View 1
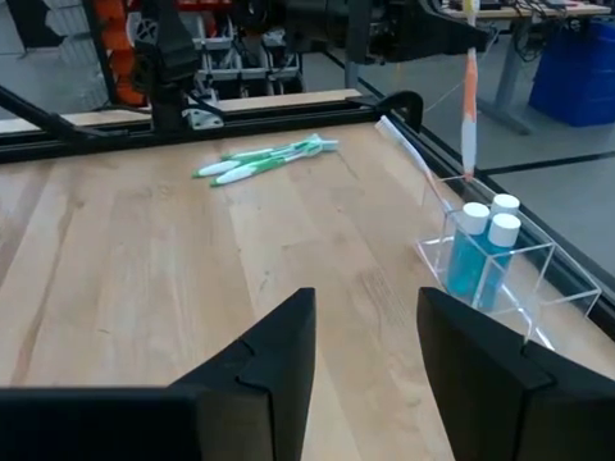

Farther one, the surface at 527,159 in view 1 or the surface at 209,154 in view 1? The surface at 527,159 in view 1 is farther.
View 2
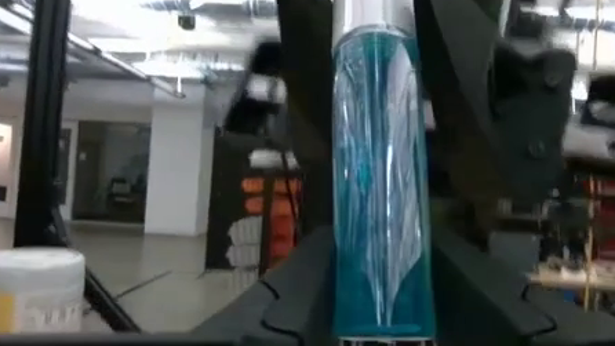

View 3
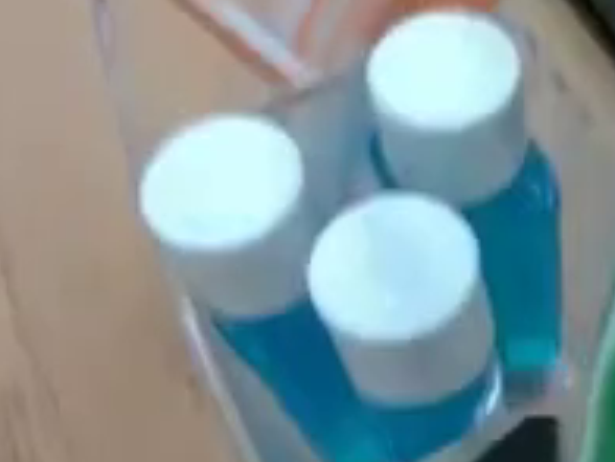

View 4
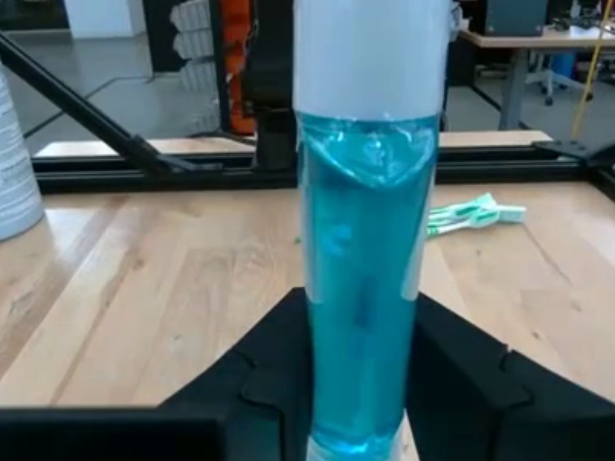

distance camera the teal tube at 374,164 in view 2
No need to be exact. 0.1 m from the camera.
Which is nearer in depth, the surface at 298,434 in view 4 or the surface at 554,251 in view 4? The surface at 298,434 in view 4, it seems.
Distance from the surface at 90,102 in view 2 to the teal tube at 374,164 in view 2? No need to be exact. About 5.8 m, straight-line.
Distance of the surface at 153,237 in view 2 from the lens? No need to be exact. It's 5.5 m away.
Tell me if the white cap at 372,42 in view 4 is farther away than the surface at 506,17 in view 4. no
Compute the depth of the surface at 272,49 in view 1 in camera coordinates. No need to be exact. 2.2 m from the camera.
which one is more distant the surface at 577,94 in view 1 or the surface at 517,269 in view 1 Looks like the surface at 577,94 in view 1.
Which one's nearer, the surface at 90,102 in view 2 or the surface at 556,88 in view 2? The surface at 556,88 in view 2 sits closer.
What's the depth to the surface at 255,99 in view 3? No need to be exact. I'd estimate 0.3 m.
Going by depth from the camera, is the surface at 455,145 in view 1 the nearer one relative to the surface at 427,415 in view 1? no
